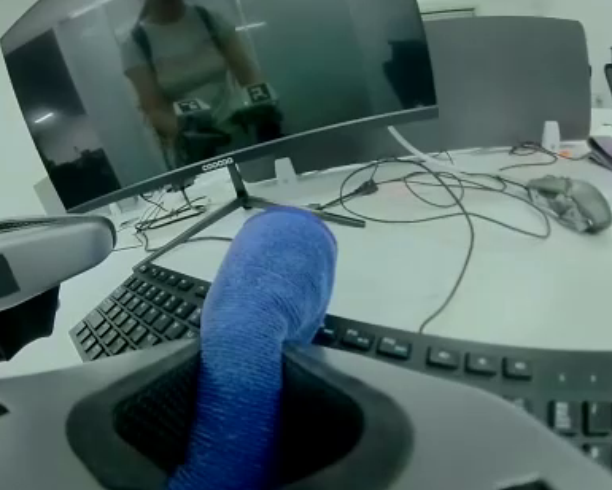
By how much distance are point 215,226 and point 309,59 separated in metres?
0.275

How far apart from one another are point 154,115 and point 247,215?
0.206 meters

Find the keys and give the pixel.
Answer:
(474,365)

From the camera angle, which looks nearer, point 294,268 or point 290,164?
point 294,268

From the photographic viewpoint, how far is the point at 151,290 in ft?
0.708

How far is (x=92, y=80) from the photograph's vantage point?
0.201 metres

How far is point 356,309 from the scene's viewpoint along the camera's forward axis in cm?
20.1

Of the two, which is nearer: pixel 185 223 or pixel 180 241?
pixel 180 241

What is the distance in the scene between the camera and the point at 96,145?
0.249 m

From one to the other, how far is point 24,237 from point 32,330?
86 millimetres

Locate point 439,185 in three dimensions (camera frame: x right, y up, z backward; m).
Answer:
(0.203, 0.084, -0.350)

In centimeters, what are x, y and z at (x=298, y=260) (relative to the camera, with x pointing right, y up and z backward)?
(-0.3, -0.6, -10.1)

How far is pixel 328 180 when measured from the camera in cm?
46.3

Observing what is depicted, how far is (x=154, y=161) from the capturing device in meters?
0.281

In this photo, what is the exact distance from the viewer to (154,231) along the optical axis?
422 millimetres

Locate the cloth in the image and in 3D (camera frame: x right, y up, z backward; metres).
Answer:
(250, 373), at (-0.017, -0.045, -0.078)

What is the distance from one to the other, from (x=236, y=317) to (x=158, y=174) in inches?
12.05

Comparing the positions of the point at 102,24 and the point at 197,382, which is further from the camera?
the point at 102,24

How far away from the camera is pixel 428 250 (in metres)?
0.240
